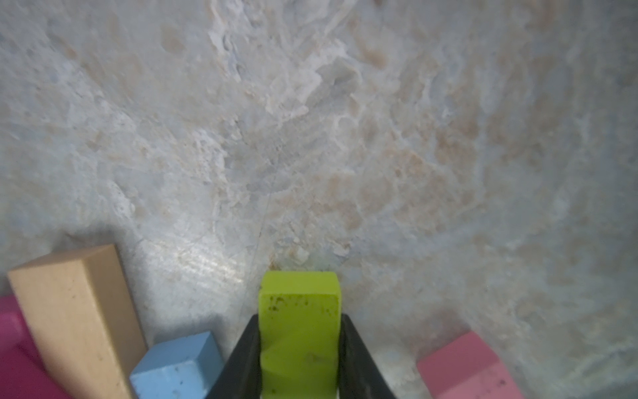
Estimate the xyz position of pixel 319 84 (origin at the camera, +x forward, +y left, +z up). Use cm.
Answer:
(8.3, -0.5, 4.0)

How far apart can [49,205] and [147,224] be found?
0.040 m

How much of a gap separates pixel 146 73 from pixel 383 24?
8.7cm

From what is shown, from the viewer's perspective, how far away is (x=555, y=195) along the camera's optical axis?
0.295ft

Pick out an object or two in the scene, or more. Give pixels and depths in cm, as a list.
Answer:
- green block [298,293]: 7.9 cm

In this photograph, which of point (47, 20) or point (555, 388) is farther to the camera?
point (555, 388)

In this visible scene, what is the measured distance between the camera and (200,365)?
3.56 inches

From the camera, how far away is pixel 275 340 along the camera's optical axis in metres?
0.082

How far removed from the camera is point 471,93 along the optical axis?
0.272ft

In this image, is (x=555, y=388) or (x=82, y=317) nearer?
(x=82, y=317)

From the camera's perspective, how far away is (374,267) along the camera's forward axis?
96mm

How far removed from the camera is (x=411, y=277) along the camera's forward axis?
0.316ft

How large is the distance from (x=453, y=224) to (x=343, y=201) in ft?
0.153

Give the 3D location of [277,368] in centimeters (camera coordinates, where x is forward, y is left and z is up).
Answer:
(8.4, 1.0, -5.9)

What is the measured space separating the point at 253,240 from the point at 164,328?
0.058 meters

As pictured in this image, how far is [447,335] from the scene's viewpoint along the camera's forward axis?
101mm

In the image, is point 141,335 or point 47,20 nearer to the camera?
point 47,20

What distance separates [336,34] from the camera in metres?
0.080
